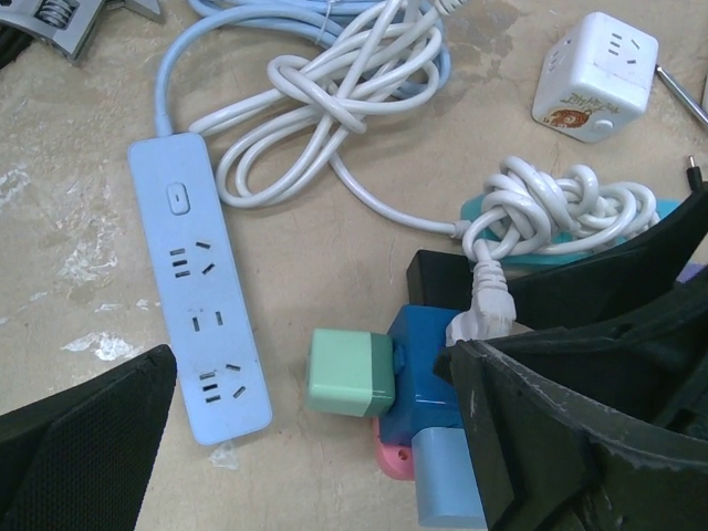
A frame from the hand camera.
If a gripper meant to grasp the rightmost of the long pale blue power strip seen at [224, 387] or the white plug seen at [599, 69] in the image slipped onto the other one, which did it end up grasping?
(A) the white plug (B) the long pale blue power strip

(B) the long pale blue power strip

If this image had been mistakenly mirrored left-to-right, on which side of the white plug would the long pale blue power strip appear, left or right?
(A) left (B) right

(B) right

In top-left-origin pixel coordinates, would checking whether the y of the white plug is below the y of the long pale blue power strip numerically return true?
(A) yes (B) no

(A) yes

